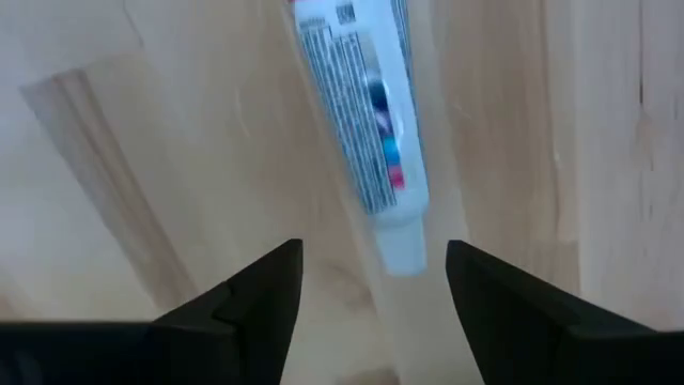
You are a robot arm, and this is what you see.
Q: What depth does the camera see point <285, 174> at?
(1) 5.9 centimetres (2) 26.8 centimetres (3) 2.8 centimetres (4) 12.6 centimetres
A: (4) 12.6 centimetres
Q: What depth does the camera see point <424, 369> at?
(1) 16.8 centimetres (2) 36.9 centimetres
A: (1) 16.8 centimetres
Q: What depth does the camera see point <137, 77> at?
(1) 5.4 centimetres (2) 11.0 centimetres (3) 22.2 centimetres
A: (2) 11.0 centimetres
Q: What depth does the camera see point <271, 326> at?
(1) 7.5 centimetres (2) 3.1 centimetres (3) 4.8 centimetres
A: (1) 7.5 centimetres
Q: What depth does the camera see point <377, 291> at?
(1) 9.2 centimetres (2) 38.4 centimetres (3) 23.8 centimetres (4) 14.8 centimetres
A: (4) 14.8 centimetres
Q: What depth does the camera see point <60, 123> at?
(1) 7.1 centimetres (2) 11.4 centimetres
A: (2) 11.4 centimetres
